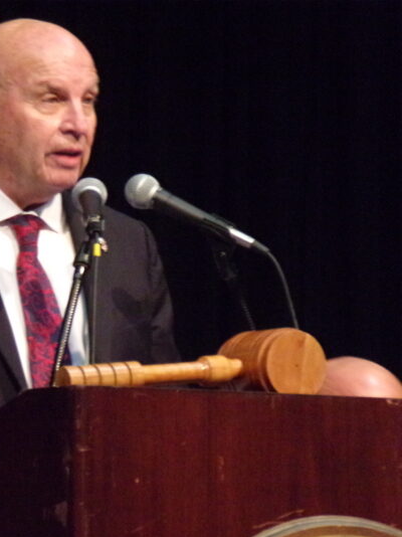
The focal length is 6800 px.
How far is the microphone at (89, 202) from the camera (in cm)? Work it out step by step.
Opposite edges: (86, 177), (86, 222)
Actual size across the line of sight ≈ 6.2 cm
Size in the image = 222 - 177 = 45 px
Distance = focal length · actual size / size in the image = 6800 · 6.2 / 45 = 936.9 cm
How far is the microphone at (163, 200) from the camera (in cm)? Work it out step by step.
Opposite edges: (125, 198), (268, 249)
Actual size across the line of sight ≈ 21.3 cm
Size in the image = √((268 - 125)² + (249 - 198)²) = 152 px
Distance = focal length · actual size / size in the image = 6800 · 21.3 / 152 = 952.9 cm
